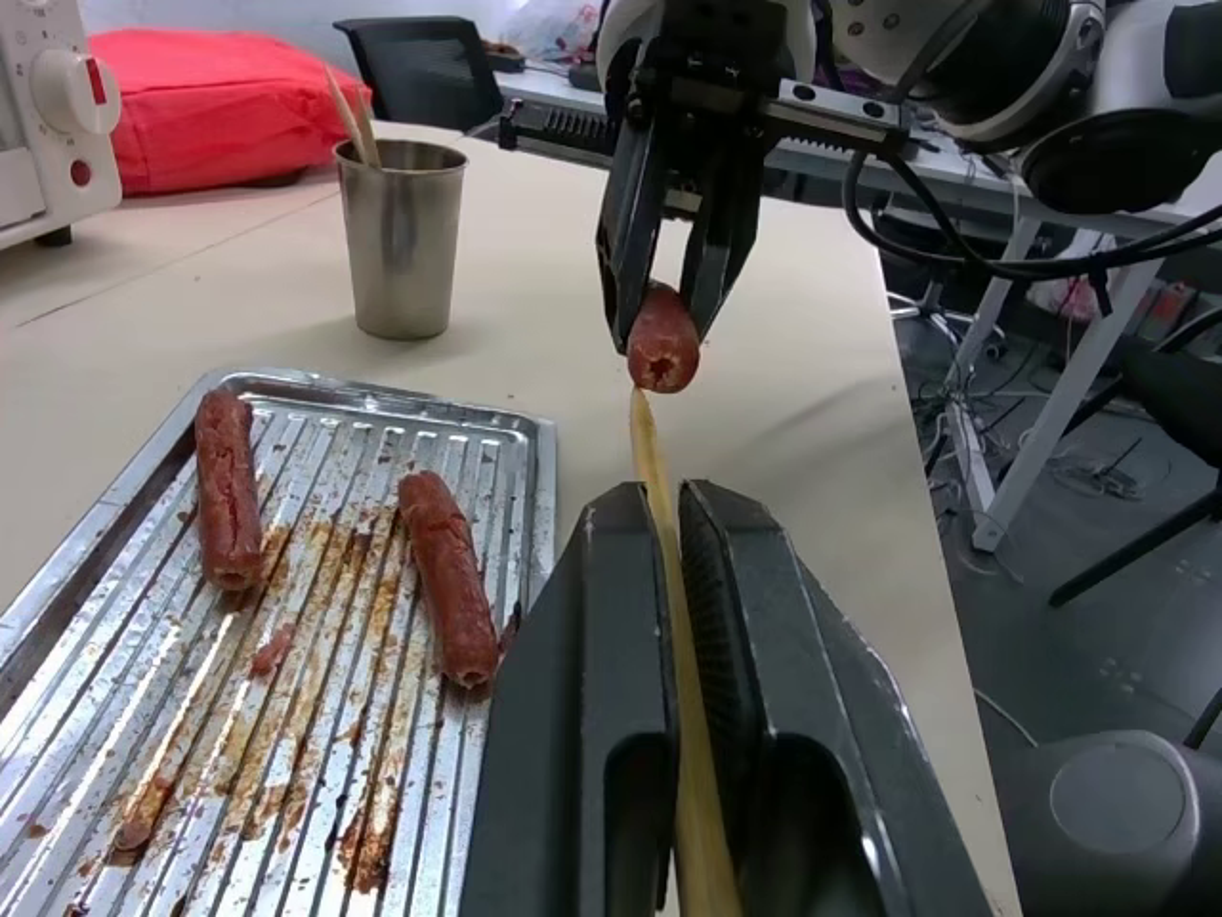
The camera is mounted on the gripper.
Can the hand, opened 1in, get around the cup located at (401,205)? No.
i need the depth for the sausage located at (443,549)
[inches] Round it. 9in from the camera.
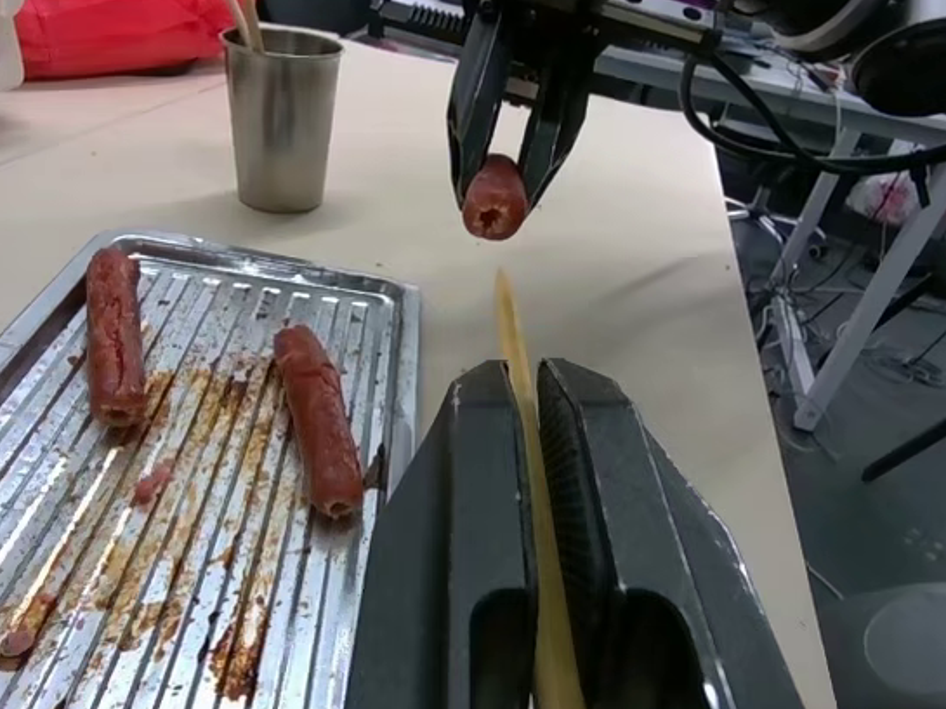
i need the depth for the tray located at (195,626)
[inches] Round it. 7in from the camera.
